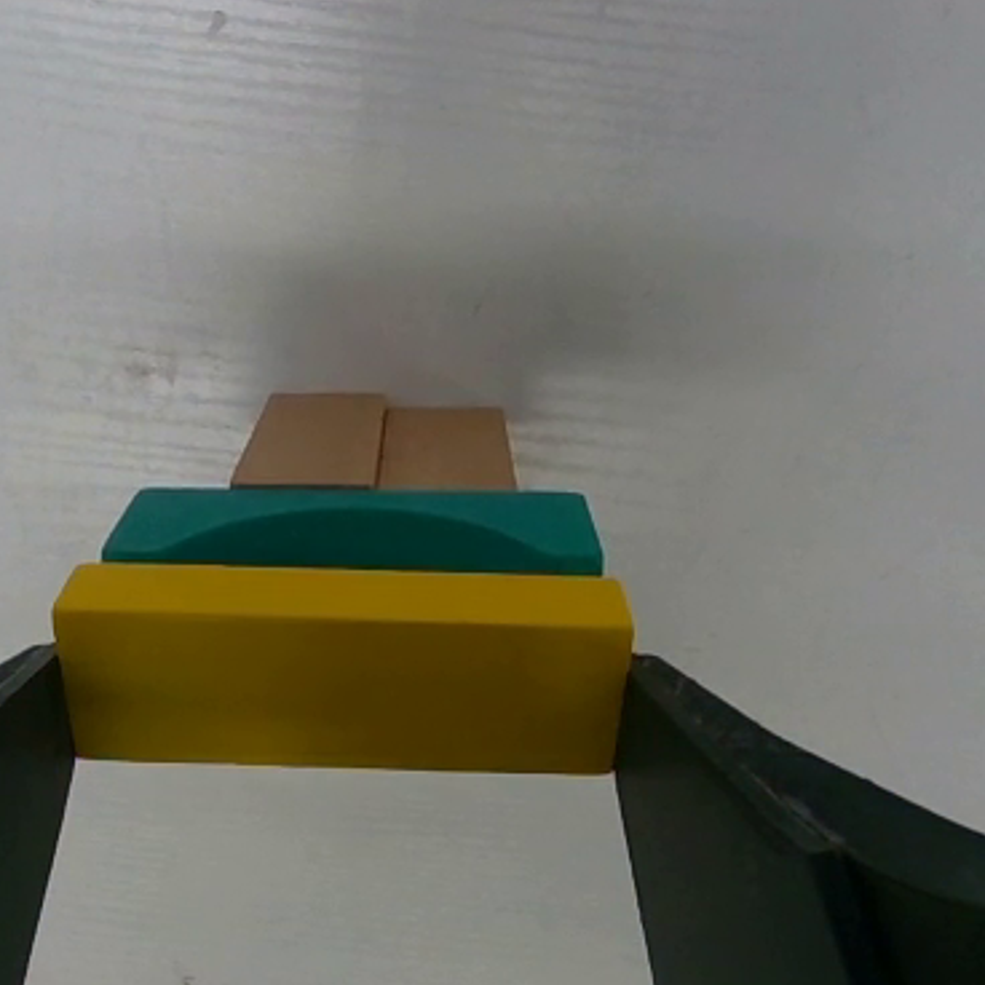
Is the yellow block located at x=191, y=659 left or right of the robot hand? Left.
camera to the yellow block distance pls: 5.4 inches.
